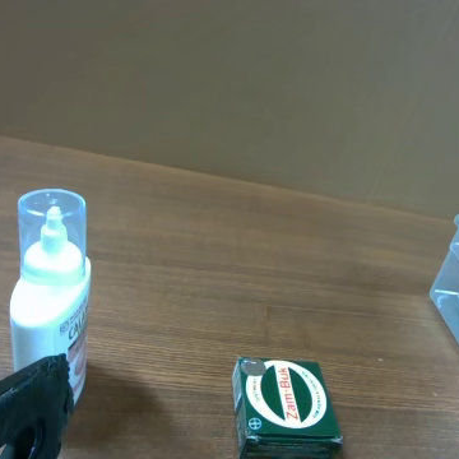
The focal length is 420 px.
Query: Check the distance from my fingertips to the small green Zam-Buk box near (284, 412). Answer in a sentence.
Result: The gap from the gripper tips to the small green Zam-Buk box near (284, 412) is around 0.180 metres.
